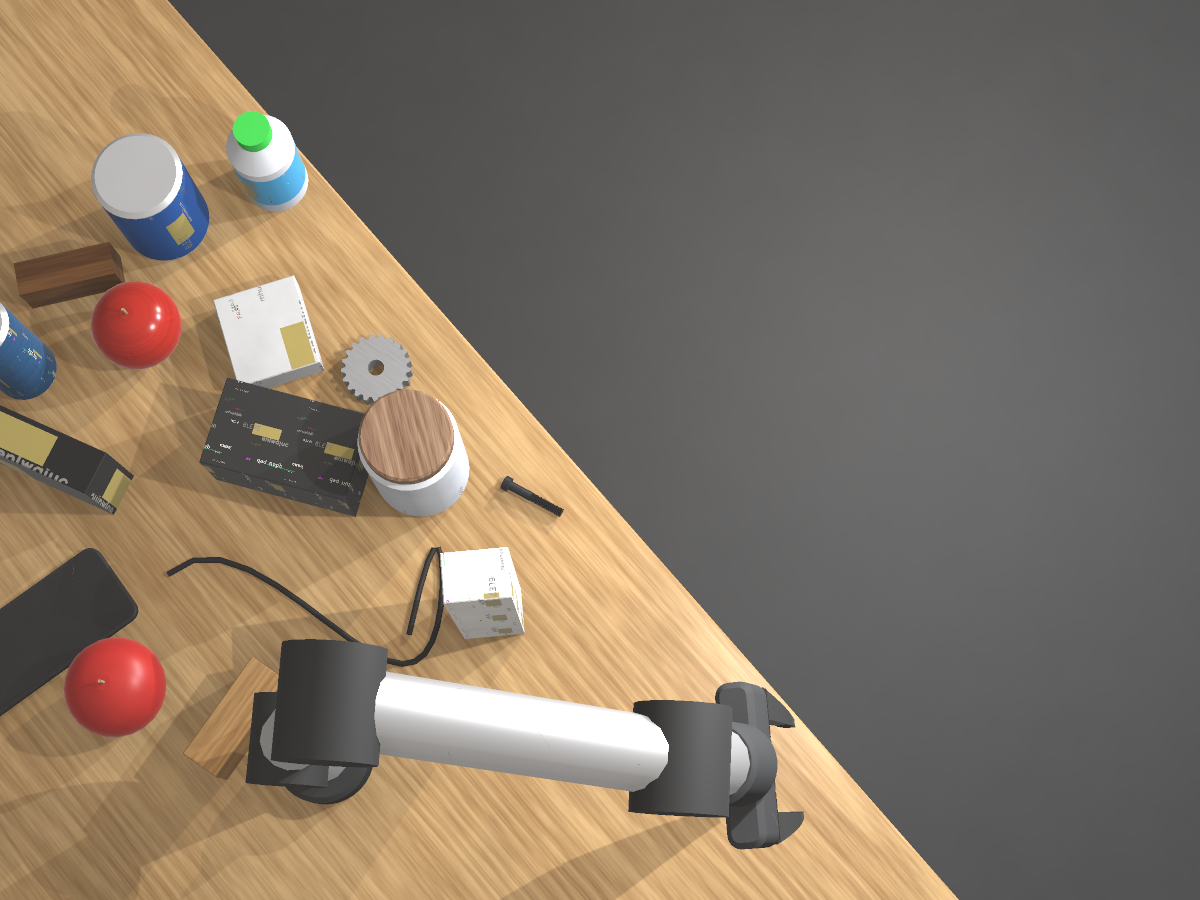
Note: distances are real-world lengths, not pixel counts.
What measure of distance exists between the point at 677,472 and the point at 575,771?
1.267 meters

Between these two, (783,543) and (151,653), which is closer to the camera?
(151,653)

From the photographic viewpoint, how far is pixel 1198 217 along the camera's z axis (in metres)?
2.344

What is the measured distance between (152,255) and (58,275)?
3.12 inches

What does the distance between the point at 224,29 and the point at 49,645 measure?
46.32 inches

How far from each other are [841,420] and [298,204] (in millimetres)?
923

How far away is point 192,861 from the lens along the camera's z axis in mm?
1449

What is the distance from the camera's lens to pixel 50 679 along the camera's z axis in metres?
1.479

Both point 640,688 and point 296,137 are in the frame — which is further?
point 296,137

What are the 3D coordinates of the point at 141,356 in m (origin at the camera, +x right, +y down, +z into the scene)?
(-0.377, -0.077, 1.494)

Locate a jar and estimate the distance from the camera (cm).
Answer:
[413,452], 139.2 cm

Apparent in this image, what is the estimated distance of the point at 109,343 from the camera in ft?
4.882

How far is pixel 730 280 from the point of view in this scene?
2.328 metres

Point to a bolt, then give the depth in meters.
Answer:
[530, 496], 1.506 meters

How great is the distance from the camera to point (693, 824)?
145.3 centimetres

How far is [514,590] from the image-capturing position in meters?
1.357

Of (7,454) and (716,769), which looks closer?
(716,769)

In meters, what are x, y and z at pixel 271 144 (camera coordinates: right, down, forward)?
(-0.268, -0.249, 1.483)

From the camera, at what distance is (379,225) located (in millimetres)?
2348
